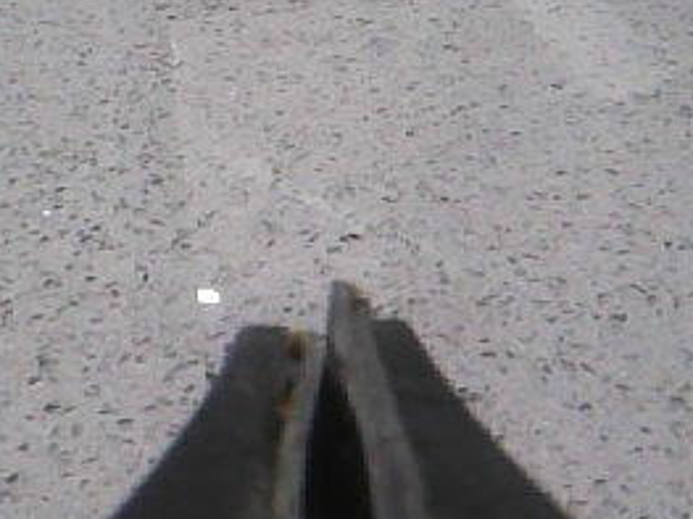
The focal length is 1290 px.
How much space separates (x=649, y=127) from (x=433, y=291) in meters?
0.08

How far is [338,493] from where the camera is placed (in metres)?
0.11

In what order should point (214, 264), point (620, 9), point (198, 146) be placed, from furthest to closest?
point (620, 9)
point (198, 146)
point (214, 264)

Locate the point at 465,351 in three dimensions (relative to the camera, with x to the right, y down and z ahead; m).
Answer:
(0.021, 0.016, 0.231)

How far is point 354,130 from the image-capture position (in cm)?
29.5

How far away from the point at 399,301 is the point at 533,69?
0.10m

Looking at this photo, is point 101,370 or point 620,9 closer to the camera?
point 101,370

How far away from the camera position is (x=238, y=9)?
34.8 centimetres

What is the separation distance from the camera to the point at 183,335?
0.23 m

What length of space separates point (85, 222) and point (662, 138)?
130 mm

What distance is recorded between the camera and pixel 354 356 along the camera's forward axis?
0.11m

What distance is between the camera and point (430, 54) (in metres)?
0.33

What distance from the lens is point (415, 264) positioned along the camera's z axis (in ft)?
0.82

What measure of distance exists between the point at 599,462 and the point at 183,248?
91 millimetres

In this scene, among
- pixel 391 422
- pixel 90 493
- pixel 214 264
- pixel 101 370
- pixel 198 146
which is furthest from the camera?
pixel 198 146

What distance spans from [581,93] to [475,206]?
0.06m

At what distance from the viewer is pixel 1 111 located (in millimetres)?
299

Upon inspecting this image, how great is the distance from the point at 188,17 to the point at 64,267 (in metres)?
0.12

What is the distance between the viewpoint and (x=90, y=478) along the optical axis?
0.670 feet

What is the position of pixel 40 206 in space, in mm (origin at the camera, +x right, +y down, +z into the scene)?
(-63, -11, 266)

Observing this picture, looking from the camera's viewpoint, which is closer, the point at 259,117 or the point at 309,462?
the point at 309,462

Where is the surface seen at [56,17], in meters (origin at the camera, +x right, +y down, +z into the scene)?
(-0.079, -0.065, 0.344)

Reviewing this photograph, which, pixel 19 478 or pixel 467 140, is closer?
pixel 19 478
